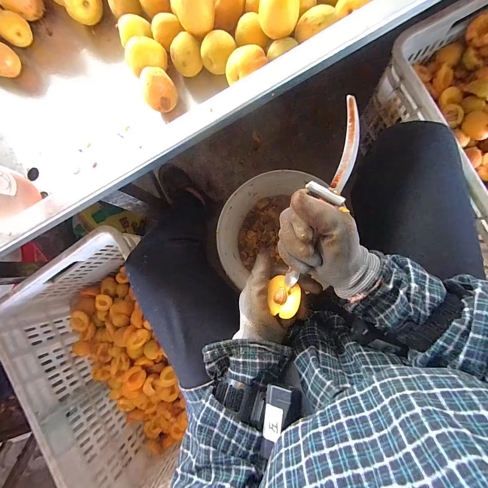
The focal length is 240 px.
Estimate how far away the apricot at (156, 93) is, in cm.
29.1
